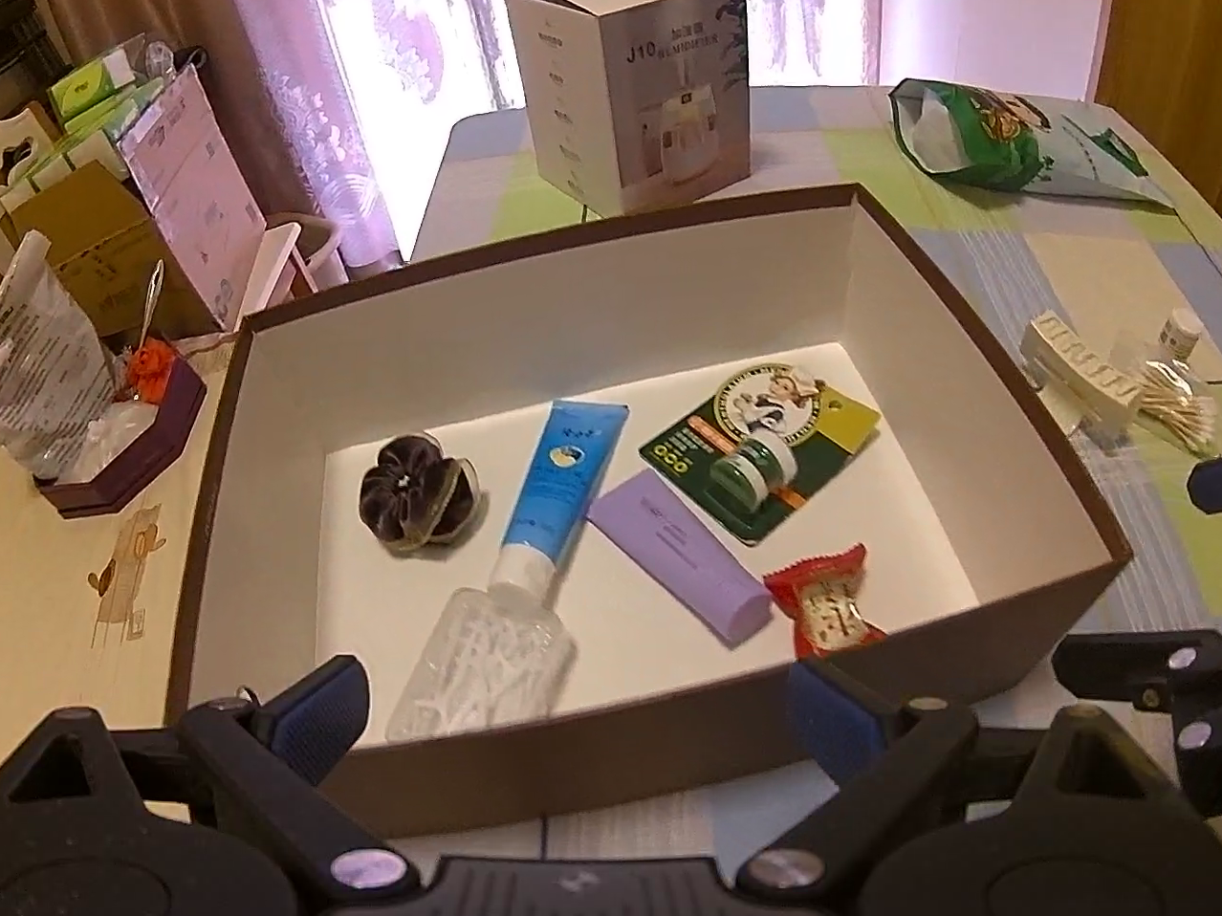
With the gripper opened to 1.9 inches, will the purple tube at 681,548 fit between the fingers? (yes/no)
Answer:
Yes.
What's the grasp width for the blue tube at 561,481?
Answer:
1.4 inches.
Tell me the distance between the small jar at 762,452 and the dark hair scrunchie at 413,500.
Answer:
7.1 inches.
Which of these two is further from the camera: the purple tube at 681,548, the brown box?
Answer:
The purple tube.
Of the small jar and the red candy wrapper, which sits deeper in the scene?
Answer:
The small jar.
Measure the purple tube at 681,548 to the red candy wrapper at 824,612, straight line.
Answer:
3.0 inches.
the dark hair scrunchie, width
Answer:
2.5 inches.
